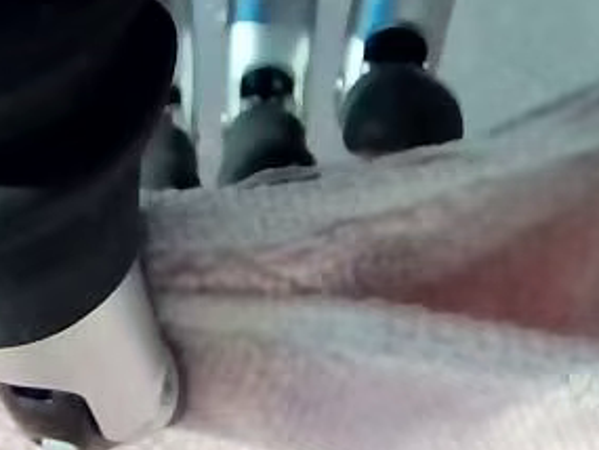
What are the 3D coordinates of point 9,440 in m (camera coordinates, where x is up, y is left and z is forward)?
(-0.051, 0.068, 0.146)

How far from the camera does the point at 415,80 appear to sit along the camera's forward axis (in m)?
0.149

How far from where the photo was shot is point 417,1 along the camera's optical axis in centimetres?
14.1

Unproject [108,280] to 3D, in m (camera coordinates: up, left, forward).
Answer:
(-0.008, 0.026, 0.083)

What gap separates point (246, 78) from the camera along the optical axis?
0.476ft

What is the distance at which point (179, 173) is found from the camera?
13.7 cm

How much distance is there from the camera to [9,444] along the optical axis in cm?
14.7

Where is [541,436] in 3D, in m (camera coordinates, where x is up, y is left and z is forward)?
(-0.053, -0.060, 0.180)

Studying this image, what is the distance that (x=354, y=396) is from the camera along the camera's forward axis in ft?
0.542

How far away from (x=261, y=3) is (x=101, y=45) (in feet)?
0.251

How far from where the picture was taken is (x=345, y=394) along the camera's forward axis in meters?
0.164

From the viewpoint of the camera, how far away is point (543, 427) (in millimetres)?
180

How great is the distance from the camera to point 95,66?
2.64 inches
